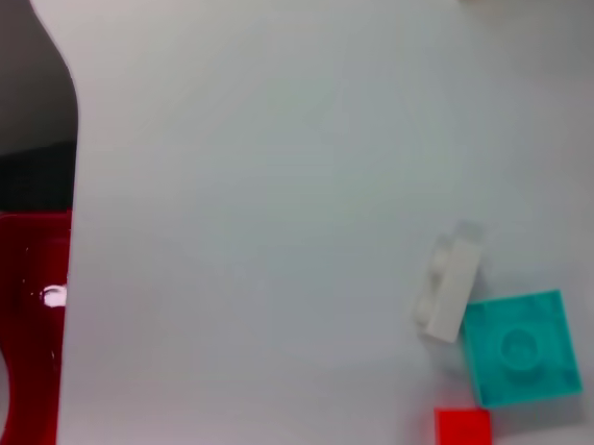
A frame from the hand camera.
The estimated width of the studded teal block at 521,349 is 33 mm.
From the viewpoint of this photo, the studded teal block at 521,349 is 197 mm away.
